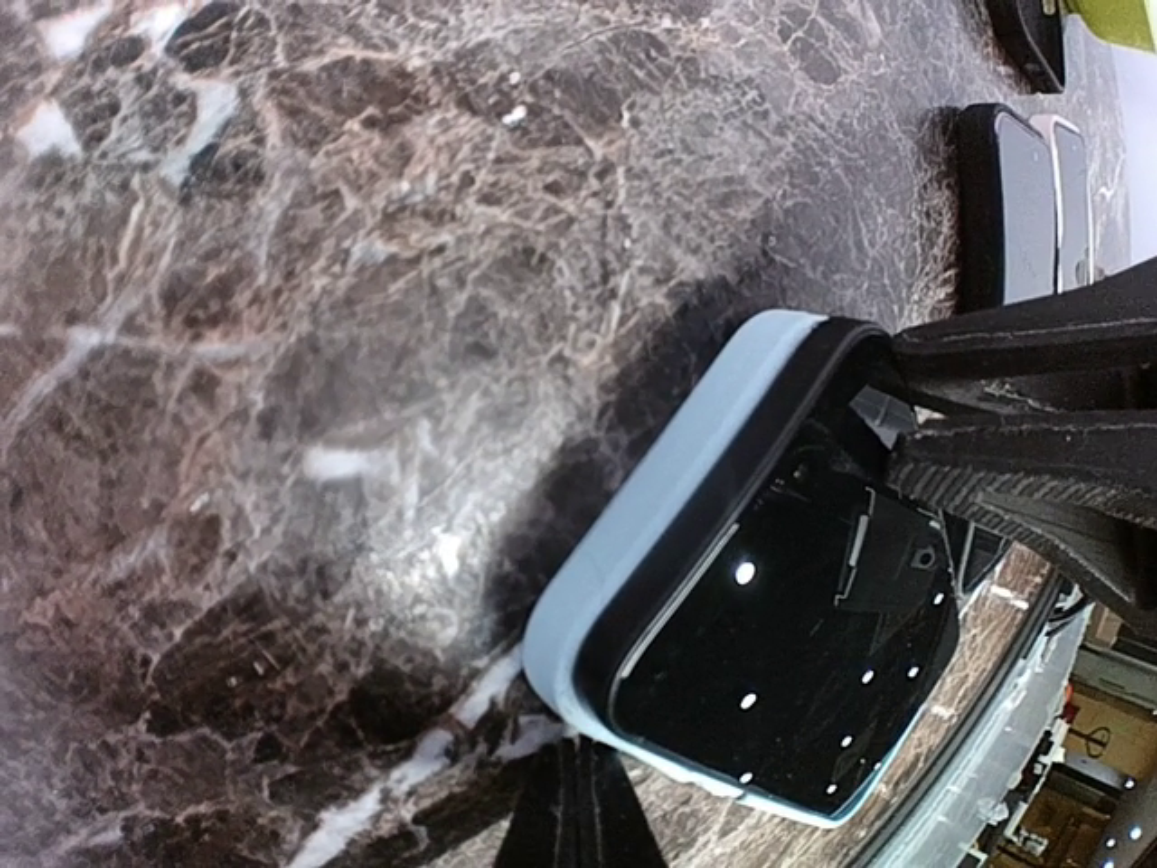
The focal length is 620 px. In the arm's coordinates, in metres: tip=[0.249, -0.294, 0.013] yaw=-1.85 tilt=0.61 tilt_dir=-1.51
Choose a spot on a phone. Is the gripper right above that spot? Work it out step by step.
Phone: at (1002, 154)
Spot straight below the gripper: (567, 755)
Error right in the image ~ 0.130 m
Error up in the image ~ 0.115 m
Image right, in the arm's axes = (cos(yaw), sin(yaw)) = (cos(-1.85), sin(-1.85)) = (-0.276, -0.961)
Image up, in the arm's axes = (-sin(yaw), cos(yaw)) = (0.961, -0.276)
Move = error right * image right + error up * image up = 0.130 * (-0.276, -0.961) + 0.115 * (0.961, -0.276) = (0.075, -0.157) m
Goal = tip + move = (0.249, -0.294) + (0.075, -0.157) = (0.324, -0.451) m
Length of the move = sqrt(0.075**2 + (-0.157)**2) = 0.174 m
Lined up (within 0.02 m)? 0.174 >= 0.02, so no
